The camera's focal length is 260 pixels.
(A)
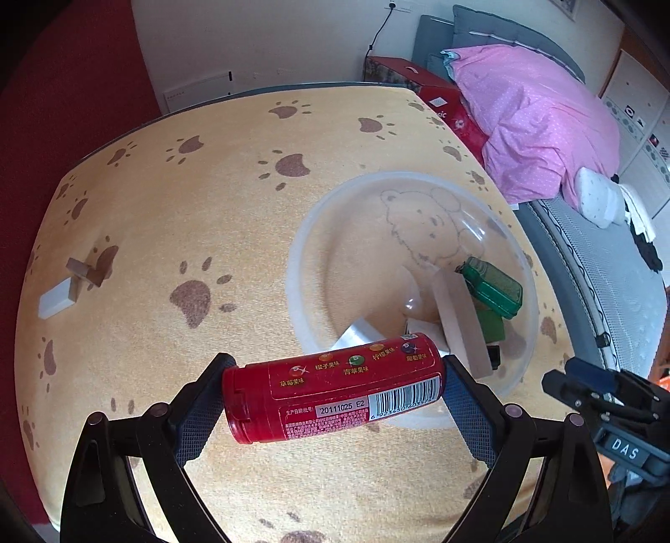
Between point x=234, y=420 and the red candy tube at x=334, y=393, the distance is 4.0 centimetres.
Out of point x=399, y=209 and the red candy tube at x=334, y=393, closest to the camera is the red candy tube at x=334, y=393.
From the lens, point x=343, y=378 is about 9.5 centimetres away.
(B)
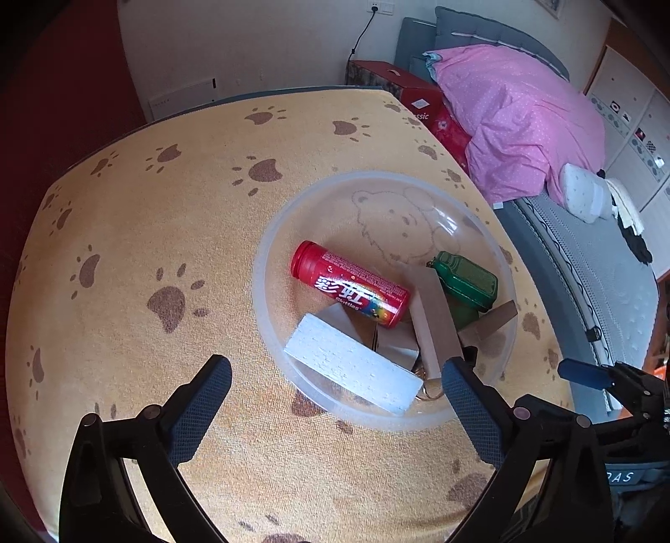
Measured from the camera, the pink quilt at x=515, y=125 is 70.7 centimetres away.
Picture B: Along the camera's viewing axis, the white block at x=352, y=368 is 15.4 centimetres out.
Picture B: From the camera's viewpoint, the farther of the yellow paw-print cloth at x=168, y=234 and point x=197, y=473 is the yellow paw-print cloth at x=168, y=234.
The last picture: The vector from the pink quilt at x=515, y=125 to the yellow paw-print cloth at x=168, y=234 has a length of 118.5 centimetres.
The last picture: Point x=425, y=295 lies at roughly 18.5 centimetres from the camera.
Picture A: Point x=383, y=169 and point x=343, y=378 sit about 25.4 centimetres from each other.
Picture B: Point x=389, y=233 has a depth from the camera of 24.6 centimetres.
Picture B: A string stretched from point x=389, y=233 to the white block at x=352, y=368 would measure 14.4 centimetres.
